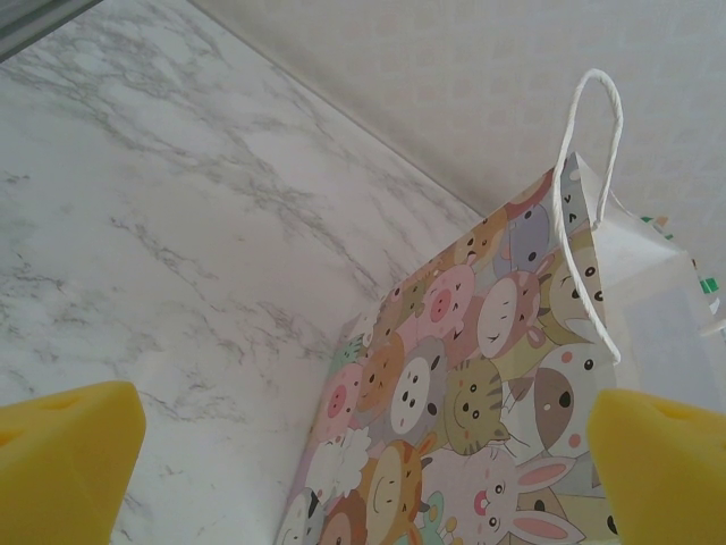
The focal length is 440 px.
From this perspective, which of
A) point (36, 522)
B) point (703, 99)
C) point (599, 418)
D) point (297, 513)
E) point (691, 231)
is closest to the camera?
point (36, 522)

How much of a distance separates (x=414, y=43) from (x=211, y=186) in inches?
12.40

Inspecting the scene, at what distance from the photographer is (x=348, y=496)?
27.6 cm

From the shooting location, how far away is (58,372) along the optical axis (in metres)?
0.29

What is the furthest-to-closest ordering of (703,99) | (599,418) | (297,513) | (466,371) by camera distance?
(703,99) → (297,513) → (466,371) → (599,418)

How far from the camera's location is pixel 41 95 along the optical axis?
1.236 feet

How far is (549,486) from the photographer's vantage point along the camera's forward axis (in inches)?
6.56

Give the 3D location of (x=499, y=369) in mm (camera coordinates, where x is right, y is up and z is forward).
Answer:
(69, -49, 220)

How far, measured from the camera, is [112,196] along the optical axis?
0.37m

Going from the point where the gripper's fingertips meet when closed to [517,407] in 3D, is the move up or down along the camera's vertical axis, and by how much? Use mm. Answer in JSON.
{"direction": "down", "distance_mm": 31}

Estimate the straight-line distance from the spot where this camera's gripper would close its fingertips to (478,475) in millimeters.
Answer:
132

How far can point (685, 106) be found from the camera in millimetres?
534

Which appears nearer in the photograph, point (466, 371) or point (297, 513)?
point (466, 371)

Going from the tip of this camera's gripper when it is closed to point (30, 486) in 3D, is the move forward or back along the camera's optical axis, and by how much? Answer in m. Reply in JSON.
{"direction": "back", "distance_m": 0.030}

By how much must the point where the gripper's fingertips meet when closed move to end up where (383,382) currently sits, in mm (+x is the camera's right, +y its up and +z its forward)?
(15, -48, 218)

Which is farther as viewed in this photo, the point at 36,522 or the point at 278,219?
the point at 278,219

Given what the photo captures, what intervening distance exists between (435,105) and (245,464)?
1.639 ft

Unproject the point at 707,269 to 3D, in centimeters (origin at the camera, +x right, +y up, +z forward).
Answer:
(57.0, 0.3, 71.9)

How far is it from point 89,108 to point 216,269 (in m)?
0.19

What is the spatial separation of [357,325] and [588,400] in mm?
261

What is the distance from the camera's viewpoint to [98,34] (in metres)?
0.44

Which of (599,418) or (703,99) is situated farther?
(703,99)

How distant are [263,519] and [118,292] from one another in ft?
0.67

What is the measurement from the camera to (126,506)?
281 mm

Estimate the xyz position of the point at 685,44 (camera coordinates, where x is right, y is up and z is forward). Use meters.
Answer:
(0.360, 0.251, 0.485)

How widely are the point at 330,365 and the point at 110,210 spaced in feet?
0.77

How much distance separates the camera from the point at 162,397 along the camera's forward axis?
323 mm
